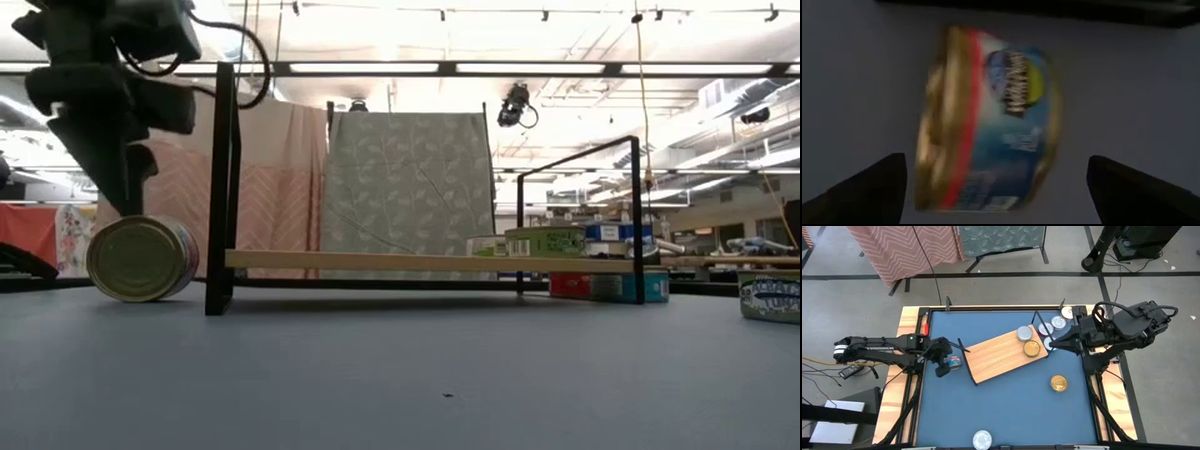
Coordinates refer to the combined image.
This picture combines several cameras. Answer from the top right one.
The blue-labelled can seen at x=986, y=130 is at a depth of 10.9 cm.
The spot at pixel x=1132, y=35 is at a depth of 21.9 cm.
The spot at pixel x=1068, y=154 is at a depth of 20.7 cm.
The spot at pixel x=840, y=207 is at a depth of 6.3 cm.
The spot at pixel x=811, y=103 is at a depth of 16.6 cm.
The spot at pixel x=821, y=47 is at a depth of 16.8 cm.
